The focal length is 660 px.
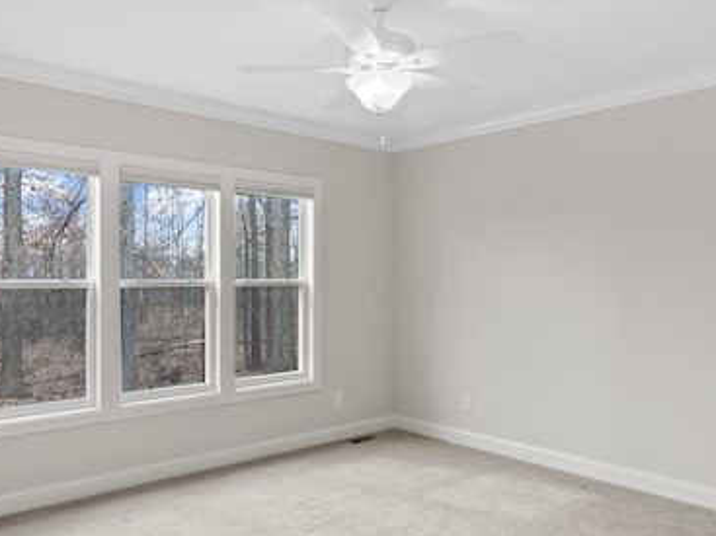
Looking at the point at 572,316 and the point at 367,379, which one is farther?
the point at 367,379

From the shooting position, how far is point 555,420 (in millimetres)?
4726

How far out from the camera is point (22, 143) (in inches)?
146

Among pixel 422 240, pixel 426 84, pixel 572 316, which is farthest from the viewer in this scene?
pixel 422 240

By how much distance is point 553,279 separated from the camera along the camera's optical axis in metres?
4.76

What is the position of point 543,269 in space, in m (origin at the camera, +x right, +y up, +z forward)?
(1.33, -0.02, 4.81)

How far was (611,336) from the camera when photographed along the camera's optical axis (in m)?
4.44

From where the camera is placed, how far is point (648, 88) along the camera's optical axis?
420 cm

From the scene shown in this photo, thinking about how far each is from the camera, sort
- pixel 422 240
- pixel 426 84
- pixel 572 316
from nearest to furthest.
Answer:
pixel 426 84
pixel 572 316
pixel 422 240

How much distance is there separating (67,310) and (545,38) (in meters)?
3.14

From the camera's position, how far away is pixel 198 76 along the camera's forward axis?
3.97m

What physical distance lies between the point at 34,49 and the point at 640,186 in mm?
3671

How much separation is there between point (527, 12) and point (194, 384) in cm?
317

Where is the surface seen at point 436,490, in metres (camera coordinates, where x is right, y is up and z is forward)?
(0.49, -1.41, 4.17)

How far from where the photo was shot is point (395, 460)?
481cm

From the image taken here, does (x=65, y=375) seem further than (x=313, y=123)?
No

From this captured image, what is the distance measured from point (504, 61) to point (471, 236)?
2.54 m

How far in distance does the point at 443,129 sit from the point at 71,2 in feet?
10.4

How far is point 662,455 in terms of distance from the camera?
4174 millimetres

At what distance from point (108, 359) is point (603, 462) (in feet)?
10.9

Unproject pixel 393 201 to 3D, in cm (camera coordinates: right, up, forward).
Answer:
(31, 58, 588)

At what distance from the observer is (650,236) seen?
167 inches
